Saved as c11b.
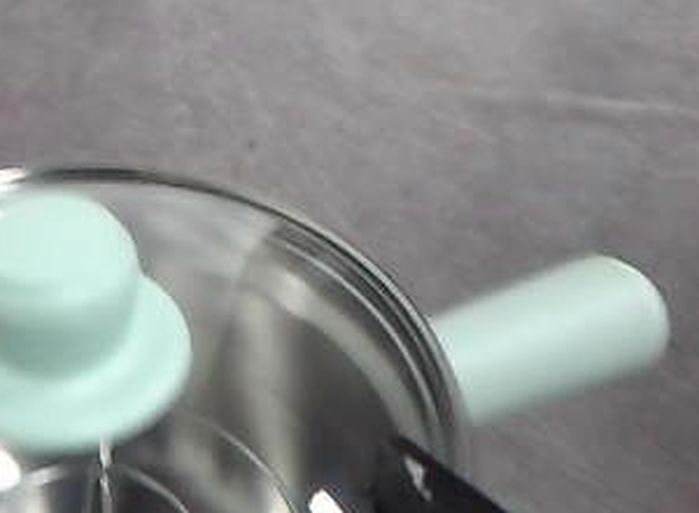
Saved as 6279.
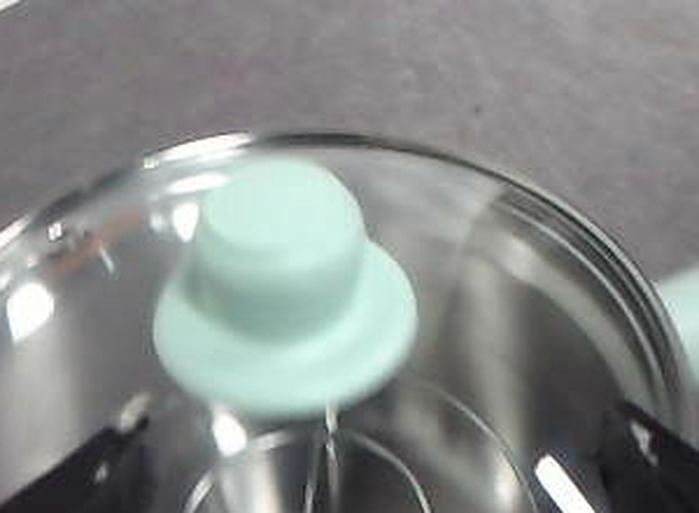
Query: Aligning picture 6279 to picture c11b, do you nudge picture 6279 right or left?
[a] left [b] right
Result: [a] left
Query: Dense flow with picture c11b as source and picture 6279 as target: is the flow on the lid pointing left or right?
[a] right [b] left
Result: [a] right
